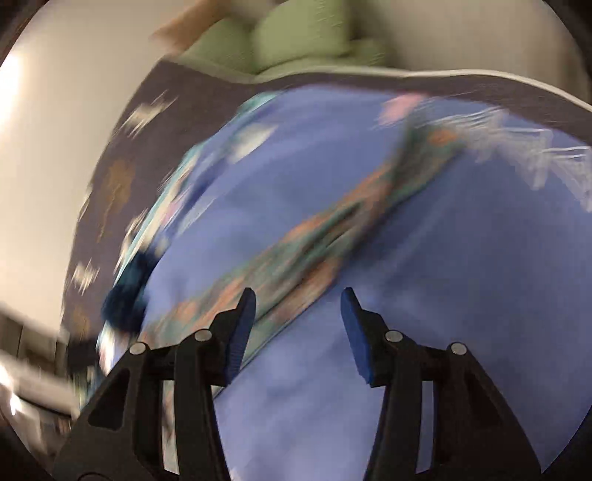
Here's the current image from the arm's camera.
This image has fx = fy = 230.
How far would I have to move to get from the spot at (103, 188) to the spot at (228, 110) in a straight line? (in centimetres)
Around 72.6 centimetres
Say how far the spot at (276, 132) is from the spot at (273, 404). (in centimetres)
Around 31.8 centimetres
Depth to the spot at (360, 214), please. (in centimetres)
Around 16.6 centimetres
Please estimate how far the spot at (342, 266) lies from the spot at (350, 217). (in centimetres)
Around 3.9 centimetres
